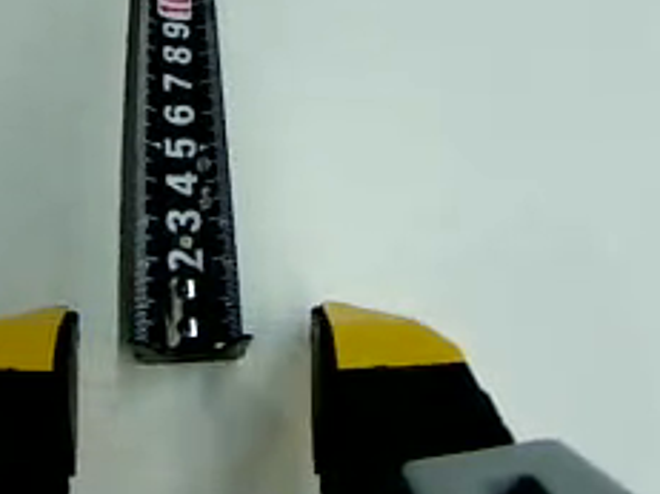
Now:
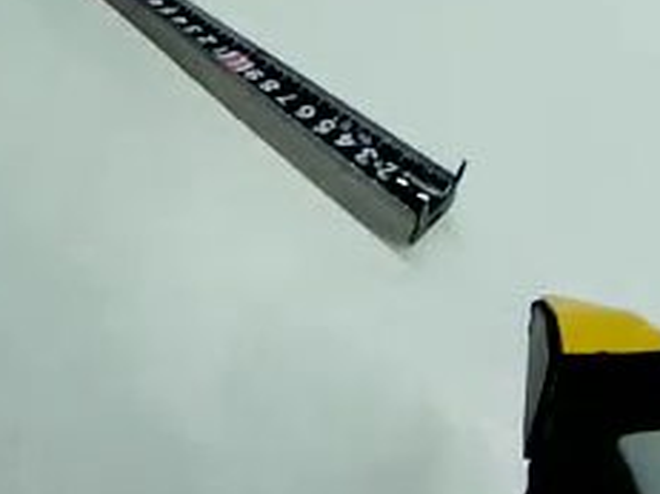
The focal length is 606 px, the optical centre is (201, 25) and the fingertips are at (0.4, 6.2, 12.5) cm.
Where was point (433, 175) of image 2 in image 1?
[223, 309]
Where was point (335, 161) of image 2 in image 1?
[145, 198]
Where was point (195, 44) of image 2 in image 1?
out of view
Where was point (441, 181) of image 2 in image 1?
[224, 324]
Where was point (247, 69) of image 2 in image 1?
[175, 20]
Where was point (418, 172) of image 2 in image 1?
[212, 292]
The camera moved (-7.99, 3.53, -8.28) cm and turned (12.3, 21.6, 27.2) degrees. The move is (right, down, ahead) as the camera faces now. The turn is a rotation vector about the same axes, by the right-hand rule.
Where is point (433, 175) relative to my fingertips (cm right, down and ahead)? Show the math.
In image 1: (223, 309)
Lens distortion: noticeable, but triangulation still works here
Corrected for the turn = (223, 309) rotated by (-12.3, -21.6, -27.2) degrees = (169, 498)
Parallax in y = 498 - 175 = 323 px
Pixels from centre = 498 - 25 = 473 px
Depth = (focal length * move down - pixels from centre * move ahead) / parallax = (606 * 3.53 - 473 * (-8.28)) / 323 = (2139.18 - (-3916.44)) / 323 = 6055.62 / 323 = 18.7 cm
Right of the camera: about 7.8 cm
Down from the camera: about 5.0 cm
Offset = (right, down, depth) - fingertips = (7.8, 5.0, 18.7) - (0.4, 6.2, 12.5) = (7.4, -1.2, 6.2) cm
Between the fingers? no
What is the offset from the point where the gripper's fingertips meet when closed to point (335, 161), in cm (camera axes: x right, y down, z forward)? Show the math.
In image 1: (145, 198)
Lens distortion: small
Corrected for the turn = (145, 198) rotated by (-12.3, -21.6, -27.2) degrees = (27, 438)
Parallax in x = 27 - 335 = -308 px
Pixels from centre = 27 - 201 = -174 px
Depth = (focal length * move right - pixels from centre * move ahead) / parallax = (606 * (-7.99) - (-174) * (-8.28)) / (-308) = (-4841.94 - 1440.72) / (-308) = -6282.66 / (-308) = 20.4 cm
Right of the camera: about 4.7 cm
Down from the camera: about 4.7 cm
Offset = (right, down, depth) - fingertips = (4.7, 4.7, 20.4) - (0.4, 6.2, 12.5) = (4.3, -1.5, 7.9) cm
Between the fingers? no
